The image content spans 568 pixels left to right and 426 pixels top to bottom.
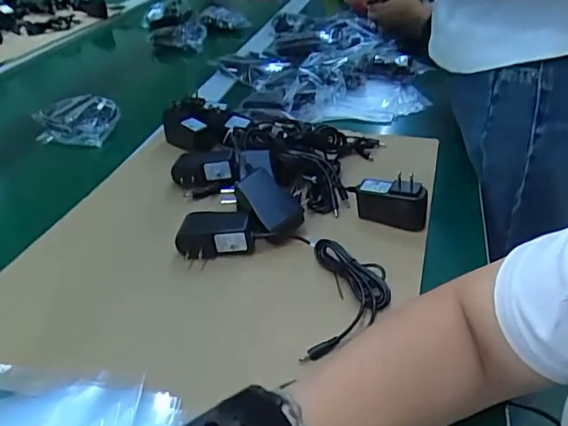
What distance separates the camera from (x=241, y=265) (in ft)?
1.688

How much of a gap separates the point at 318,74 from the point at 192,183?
32.3 centimetres

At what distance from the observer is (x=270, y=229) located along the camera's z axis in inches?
20.02

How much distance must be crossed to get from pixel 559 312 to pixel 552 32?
0.348 meters

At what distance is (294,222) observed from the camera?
1.669 ft

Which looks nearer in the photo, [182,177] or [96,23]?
[182,177]

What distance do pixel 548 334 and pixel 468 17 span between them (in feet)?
1.367

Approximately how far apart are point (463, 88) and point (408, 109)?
0.189 meters

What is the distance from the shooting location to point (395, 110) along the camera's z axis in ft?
2.581

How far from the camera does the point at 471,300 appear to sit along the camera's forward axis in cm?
34.2

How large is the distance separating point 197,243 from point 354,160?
0.828 feet

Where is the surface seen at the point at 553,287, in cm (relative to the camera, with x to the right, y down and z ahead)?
(14.3, 3.9, 26.2)

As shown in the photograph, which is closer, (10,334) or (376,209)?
(376,209)

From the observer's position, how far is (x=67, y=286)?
23.71 inches

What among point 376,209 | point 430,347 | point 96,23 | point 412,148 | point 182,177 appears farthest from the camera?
point 96,23

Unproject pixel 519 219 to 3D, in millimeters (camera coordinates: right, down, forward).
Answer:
(283, 7, 594)

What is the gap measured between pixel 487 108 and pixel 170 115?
39.8 centimetres

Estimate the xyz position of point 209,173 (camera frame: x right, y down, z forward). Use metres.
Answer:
(-0.087, -0.046, 0.606)

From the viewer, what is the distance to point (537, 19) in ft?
1.600

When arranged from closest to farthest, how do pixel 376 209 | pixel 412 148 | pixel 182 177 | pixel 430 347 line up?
pixel 430 347 < pixel 376 209 < pixel 182 177 < pixel 412 148

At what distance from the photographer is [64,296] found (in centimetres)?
60.9

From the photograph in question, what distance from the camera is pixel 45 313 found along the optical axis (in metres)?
0.617

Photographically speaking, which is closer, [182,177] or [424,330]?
[424,330]
